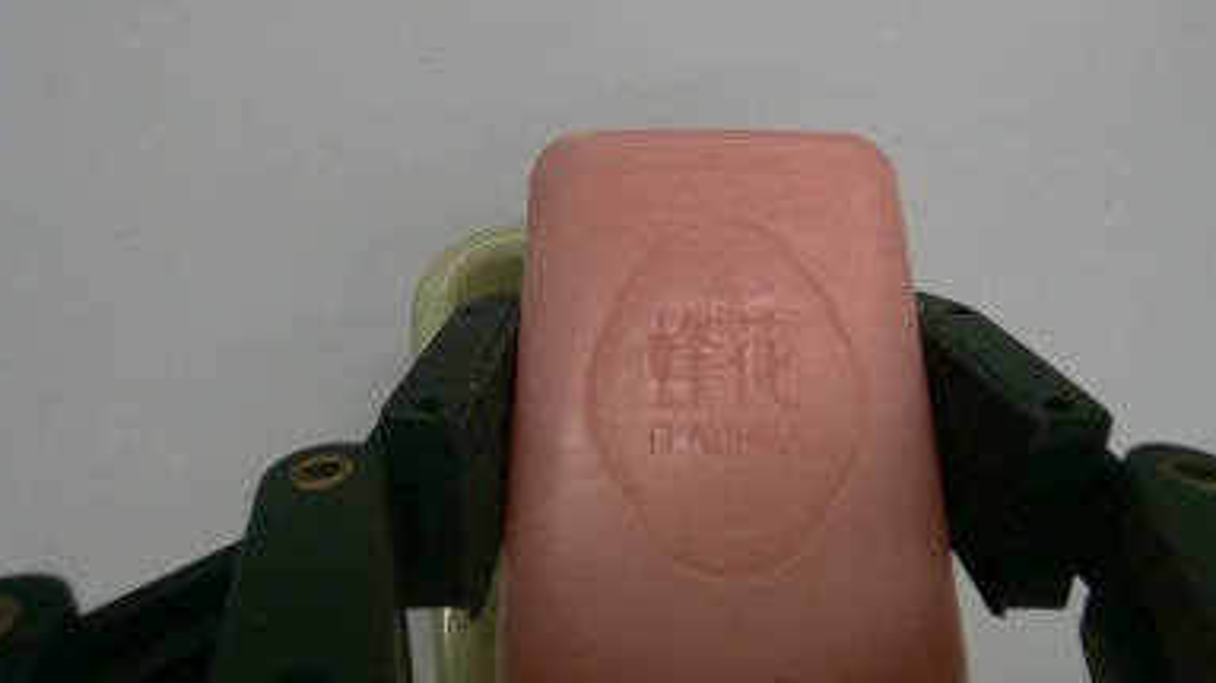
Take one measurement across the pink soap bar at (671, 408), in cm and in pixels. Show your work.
True span ≈ 4.8 cm
Endpoints: (515, 408), (925, 408)
Span in pixels = 925 − 515 = 410 px
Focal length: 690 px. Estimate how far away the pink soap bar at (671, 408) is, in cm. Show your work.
Distance from the camera = focal length × true span ÷ span in pixels = 690 × 4.8 ÷ 410 = 8.1 cm
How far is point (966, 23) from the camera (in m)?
0.238
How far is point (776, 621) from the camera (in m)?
0.071
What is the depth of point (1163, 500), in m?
0.061
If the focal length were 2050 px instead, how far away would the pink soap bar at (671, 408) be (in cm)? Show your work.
Distance from the camera = focal length × true span ÷ span in pixels = 2050 × 4.8 ÷ 410 = 24.0 cm
